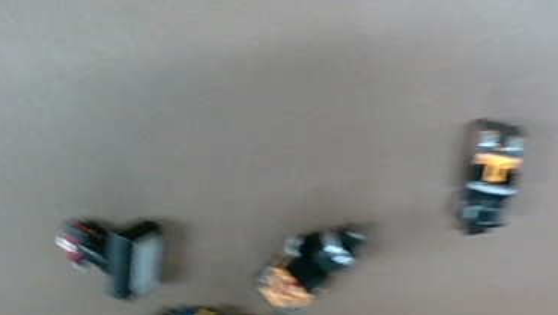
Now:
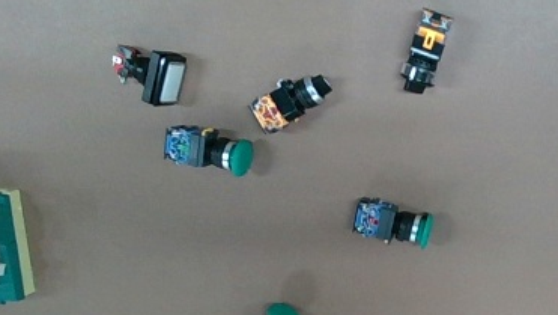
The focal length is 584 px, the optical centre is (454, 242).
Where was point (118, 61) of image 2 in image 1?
[67, 245]
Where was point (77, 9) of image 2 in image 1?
[1, 183]
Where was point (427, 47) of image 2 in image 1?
[489, 179]
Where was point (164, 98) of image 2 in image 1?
[137, 284]
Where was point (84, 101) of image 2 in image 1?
[34, 295]
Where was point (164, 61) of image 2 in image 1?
[132, 243]
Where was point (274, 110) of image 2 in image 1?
[291, 285]
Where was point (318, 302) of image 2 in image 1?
out of view
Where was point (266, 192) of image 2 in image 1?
out of view
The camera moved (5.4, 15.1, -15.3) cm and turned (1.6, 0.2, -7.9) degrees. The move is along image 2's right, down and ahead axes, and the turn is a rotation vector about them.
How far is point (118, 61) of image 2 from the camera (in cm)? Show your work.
In image 1: (67, 245)
Lens distortion: small
With the camera's turn undone = (67, 245) rotated by (-1.6, -0.2, 7.9) degrees = (66, 208)
Parallax in y = 208 - 61 = 147 px
Pixels from centre = 208 - 242 = -34 px
Depth = (focal length * move down - pixels from centre * move ahead) / parallax = (584 * 15.1 - (-34) * (-15.3)) / 147 = (8818.4 - 520.2) / 147 = 8298.2 / 147 = 56.5 cm
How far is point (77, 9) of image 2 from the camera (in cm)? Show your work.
In image 1: (1, 183)
Lens distortion: too large to triangulate
Depth: about 55.9 cm
